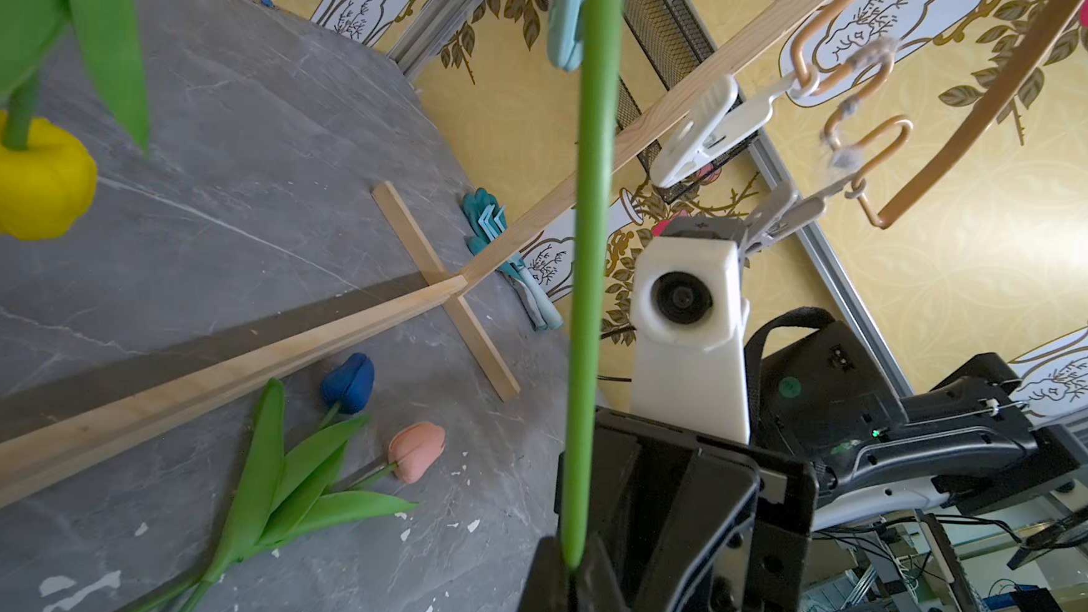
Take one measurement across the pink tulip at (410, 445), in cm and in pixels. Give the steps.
Actual size ≈ 3.5 cm
Edges: (397, 434), (432, 463)
Apparent size = √((432 - 397)² + (463 - 434)²) = 45 px
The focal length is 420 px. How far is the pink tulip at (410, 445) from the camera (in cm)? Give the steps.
Distance from the camera = focal length × actual size / apparent size = 420 × 3.5 / 45 = 32.7 cm
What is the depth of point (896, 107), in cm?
58.3
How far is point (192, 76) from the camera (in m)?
0.356
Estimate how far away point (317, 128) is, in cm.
45.6
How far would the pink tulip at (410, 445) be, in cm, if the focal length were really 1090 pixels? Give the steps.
Distance from the camera = focal length × actual size / apparent size = 1090 × 3.5 / 45 = 84.8 cm
